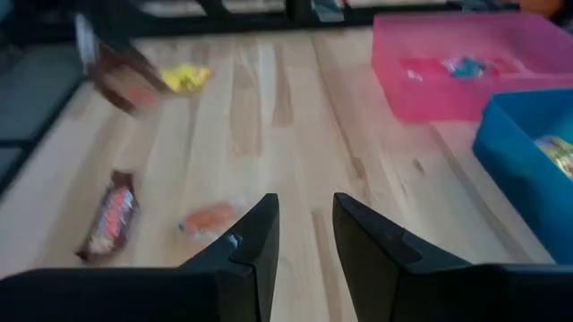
The in-plane displacement between the gripper axis and the yellow candy packet at (x=183, y=77) amounts to 16.6 cm left and 1.7 cm up.
The approach-axis offset between the TCP and the yellow candy packet at (x=183, y=77) is 36.5 cm.
The lateral shift required before the jaws line up with the blue bin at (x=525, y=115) is 26.1 cm right.
Only counting the approach direction, the blue bin is forward of the fingertip plane by 22.9 cm.
